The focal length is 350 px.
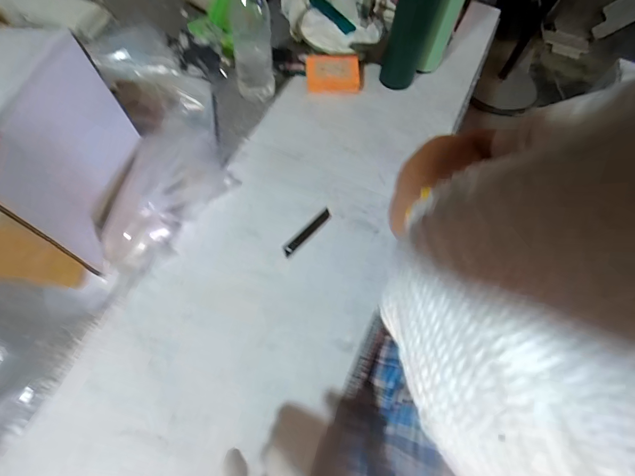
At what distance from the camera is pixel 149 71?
63.5 centimetres

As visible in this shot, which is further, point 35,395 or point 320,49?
point 320,49

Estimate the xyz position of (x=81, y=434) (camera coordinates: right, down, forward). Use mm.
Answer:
(-262, 218, 389)

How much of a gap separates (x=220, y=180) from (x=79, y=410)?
1.124 feet

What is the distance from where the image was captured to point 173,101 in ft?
2.045

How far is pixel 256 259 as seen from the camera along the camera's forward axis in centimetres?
48.9

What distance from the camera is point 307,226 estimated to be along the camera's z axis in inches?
20.74

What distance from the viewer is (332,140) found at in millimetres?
599

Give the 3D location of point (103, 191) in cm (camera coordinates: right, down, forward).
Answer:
(-29.8, -6.4, 48.8)

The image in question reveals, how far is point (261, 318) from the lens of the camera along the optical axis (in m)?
0.459

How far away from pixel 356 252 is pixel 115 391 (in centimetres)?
34.7

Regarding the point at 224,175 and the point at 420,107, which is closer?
the point at 224,175

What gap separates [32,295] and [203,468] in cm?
30.9

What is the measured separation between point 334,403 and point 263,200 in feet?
0.988

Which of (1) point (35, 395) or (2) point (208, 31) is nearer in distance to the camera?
(1) point (35, 395)

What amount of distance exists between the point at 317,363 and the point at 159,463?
202 millimetres

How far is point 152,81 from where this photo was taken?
0.631 metres

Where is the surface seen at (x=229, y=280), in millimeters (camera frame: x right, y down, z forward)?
(-118, 57, 471)

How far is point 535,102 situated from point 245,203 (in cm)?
241.6

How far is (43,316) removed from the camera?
448mm

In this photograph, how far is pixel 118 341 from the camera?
43.3 cm

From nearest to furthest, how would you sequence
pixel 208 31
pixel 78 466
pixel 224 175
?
pixel 78 466 < pixel 224 175 < pixel 208 31

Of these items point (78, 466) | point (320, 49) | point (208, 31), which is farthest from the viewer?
point (208, 31)
